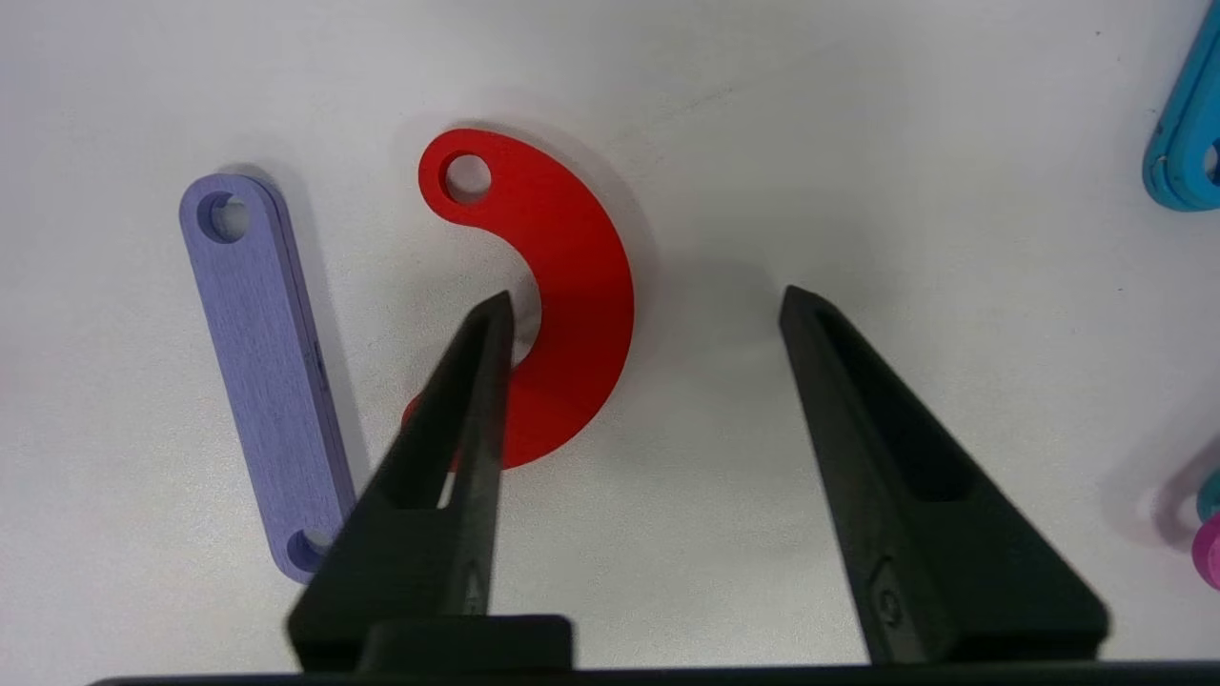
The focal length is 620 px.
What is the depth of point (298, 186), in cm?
12.5
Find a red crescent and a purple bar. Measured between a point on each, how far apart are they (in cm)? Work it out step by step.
Red crescent: at (561, 296), depth ≈ 12.0 cm
Purple bar: at (261, 367), depth ≈ 12.4 cm
Gap across the image ≈ 6.3 cm
Depth gap = 12.4 - 12.0 = 0.4 cm
Total distance = √(gap across the image² + depth gap²) = √(6.3² + 0.4²) = 6.3 cm
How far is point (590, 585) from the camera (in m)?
0.136
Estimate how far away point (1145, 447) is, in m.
0.124
